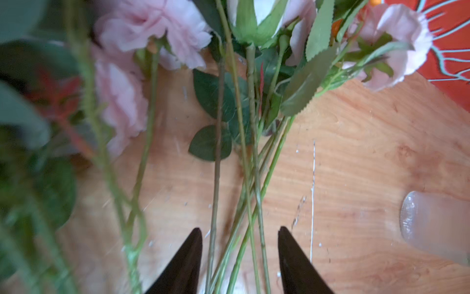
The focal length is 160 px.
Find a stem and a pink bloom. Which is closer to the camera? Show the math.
Stem: at (250, 50), depth ≈ 12.1 cm
Pink bloom: at (139, 19), depth ≈ 9.3 cm
Depths: 9.3 < 12.1
Closer: pink bloom
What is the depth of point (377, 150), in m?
0.254
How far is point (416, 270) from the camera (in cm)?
28.0
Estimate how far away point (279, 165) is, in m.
0.183
